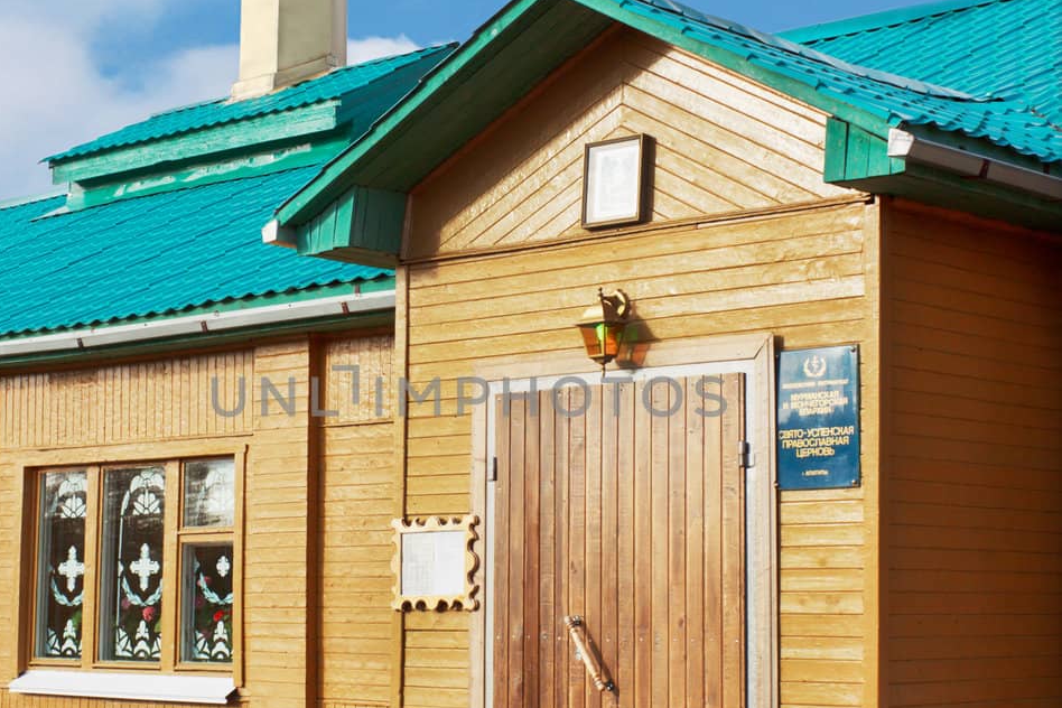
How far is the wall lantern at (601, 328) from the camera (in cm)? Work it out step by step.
Edge pixels: (619, 289), (600, 368)
True size ~ 37.3 cm
Apparent size = sqrt((619 - 600)**2 + (368 - 289)**2) = 81 px
Focal length ~ 1890 px
Depth = focal length * true size / apparent size = 1890 * 37.3 / 81 = 870.3 cm
